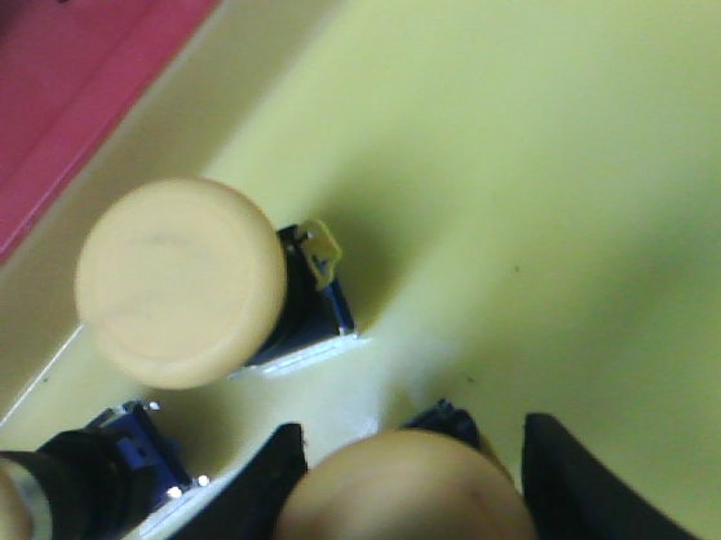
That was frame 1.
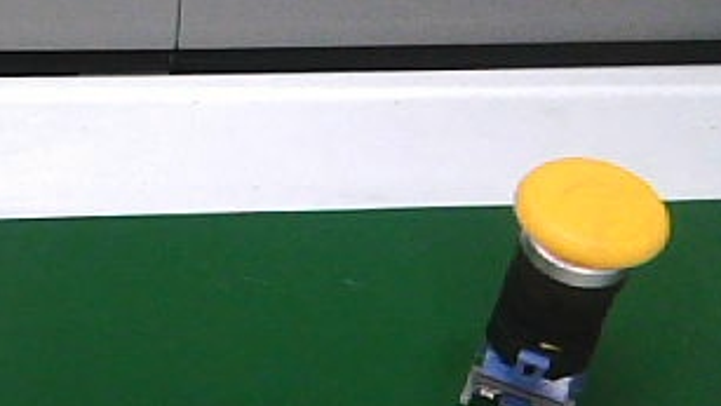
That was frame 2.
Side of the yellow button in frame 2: right.
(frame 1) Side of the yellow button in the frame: left.
